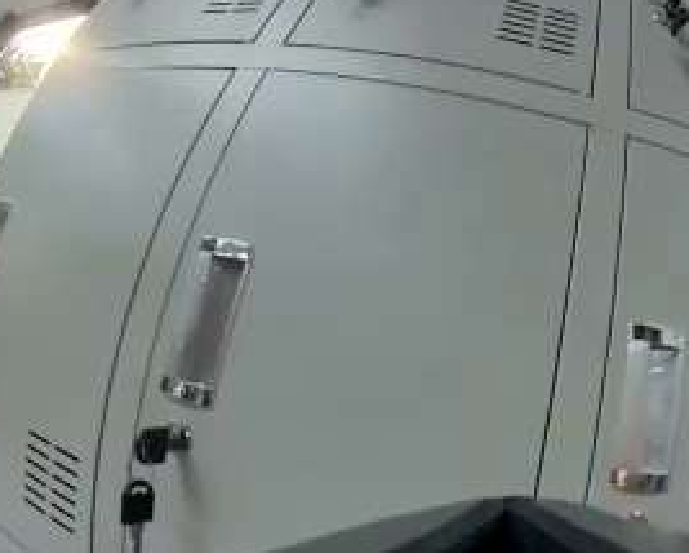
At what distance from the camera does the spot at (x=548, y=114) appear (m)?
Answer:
0.252
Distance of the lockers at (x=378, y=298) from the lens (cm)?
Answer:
24.1
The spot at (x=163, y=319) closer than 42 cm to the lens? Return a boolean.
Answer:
true
